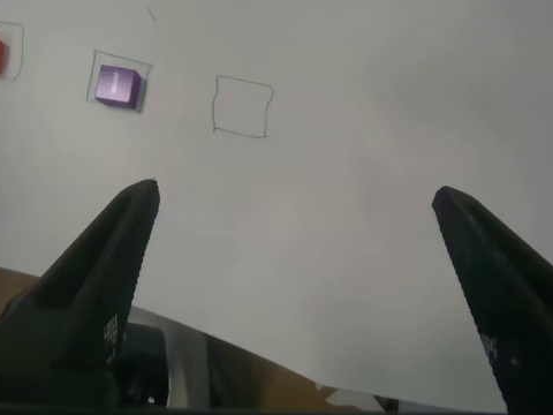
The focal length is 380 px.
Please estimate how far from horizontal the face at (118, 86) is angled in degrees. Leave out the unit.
4
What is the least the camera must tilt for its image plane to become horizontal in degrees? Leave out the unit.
3
